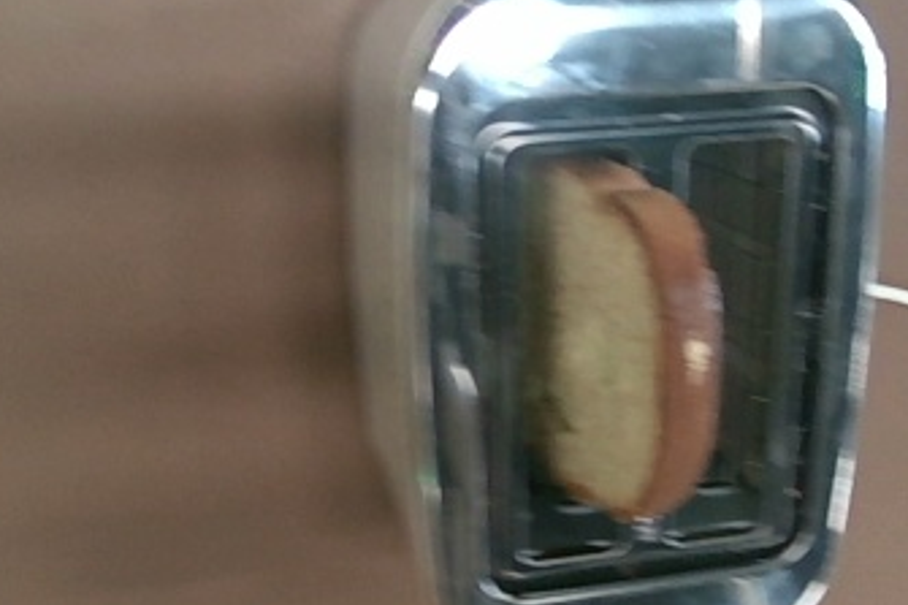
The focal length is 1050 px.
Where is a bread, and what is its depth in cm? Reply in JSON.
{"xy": [624, 337], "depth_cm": 29.7}
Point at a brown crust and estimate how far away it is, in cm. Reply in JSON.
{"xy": [684, 283], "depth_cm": 28.1}
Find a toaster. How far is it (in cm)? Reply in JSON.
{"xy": [703, 63], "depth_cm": 31.4}
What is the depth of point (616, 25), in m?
0.307
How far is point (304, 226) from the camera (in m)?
0.494
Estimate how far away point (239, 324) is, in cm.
50.3
